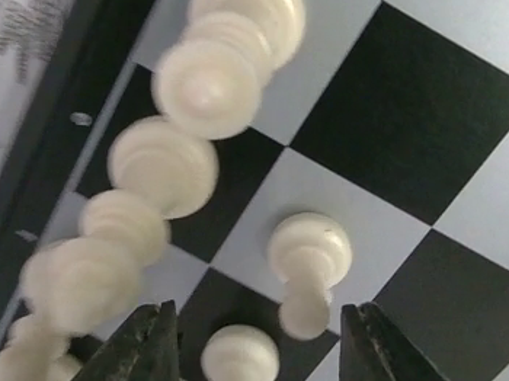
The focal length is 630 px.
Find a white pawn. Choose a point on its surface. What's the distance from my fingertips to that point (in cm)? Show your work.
Where the fingertips would meet: at (257, 336), depth: about 9.5 cm
White pawn: at (309, 245), depth: about 12.1 cm
Ahead = object depth - fingertip depth = 12.1 - 9.5 = 2.6 cm
Right of the fingertips: about 1.0 cm
Down from the fingertips: about -0.8 cm
Total distance = sqrt(ahead^2 + right^2 + down^2) = sqrt(2.6^2 + 1.0^2 + (-0.8)^2) = 2.9 cm
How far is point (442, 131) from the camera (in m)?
0.112
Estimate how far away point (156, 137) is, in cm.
11.1
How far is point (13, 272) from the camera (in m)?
0.137
